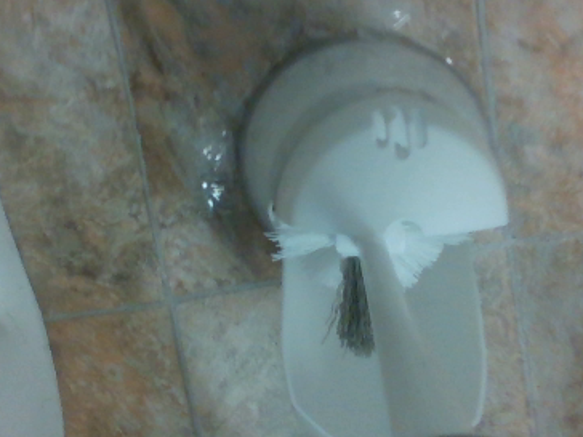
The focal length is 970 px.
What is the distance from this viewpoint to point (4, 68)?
1.585ft

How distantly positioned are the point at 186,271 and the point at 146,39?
0.402ft

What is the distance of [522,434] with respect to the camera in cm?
53.7

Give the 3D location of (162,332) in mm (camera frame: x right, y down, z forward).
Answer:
(-69, 61, 517)

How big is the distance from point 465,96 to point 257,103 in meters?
0.105

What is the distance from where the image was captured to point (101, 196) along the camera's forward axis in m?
0.500

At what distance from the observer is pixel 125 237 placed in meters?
0.505

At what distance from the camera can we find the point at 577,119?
0.497 m

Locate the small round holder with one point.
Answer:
[364, 122]

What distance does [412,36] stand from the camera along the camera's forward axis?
0.486m

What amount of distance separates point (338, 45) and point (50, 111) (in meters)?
0.150

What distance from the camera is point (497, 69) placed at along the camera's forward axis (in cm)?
49.1

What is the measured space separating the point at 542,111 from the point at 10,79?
268 millimetres

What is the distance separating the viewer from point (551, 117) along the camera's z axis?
19.56 inches

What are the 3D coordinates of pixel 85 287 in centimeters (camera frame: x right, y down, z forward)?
(-10.9, 3.7, 51.1)
